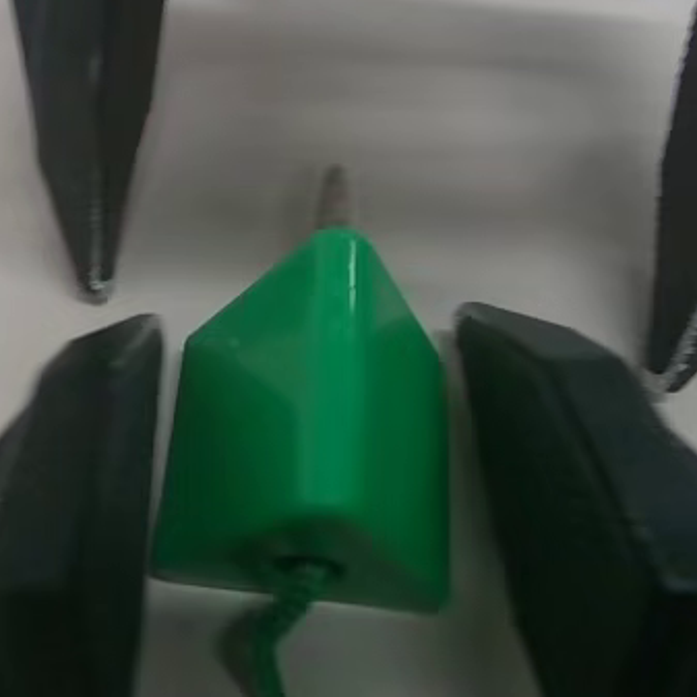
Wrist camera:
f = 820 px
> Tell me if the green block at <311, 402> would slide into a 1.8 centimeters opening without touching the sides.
Nope.
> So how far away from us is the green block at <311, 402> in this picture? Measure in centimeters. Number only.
7.5
